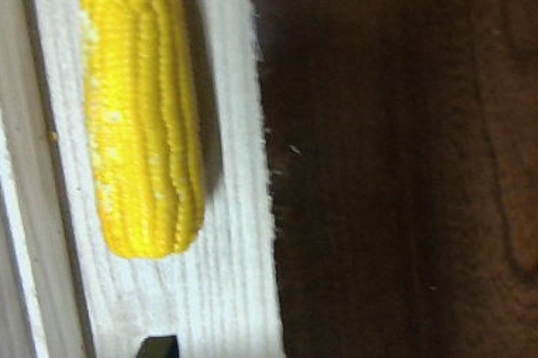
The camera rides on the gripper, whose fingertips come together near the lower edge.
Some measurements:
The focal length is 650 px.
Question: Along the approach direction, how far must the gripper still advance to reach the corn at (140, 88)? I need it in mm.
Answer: 128mm.

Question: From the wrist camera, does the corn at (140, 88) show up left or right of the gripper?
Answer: Left.

